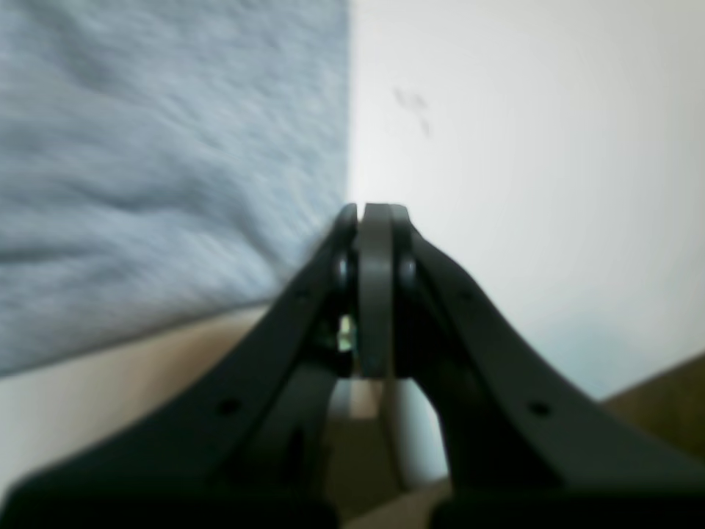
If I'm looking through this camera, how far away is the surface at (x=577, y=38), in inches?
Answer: It's 5.5 in away.
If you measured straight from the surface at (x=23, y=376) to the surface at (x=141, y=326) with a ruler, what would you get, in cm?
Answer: Straight line: 3.0 cm.
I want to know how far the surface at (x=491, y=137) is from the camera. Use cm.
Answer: The depth is 13.1 cm.
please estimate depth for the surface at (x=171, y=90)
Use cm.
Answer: About 11.0 cm.
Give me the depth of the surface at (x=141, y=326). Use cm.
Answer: It's 11.2 cm away.
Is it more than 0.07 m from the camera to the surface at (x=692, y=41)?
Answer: yes
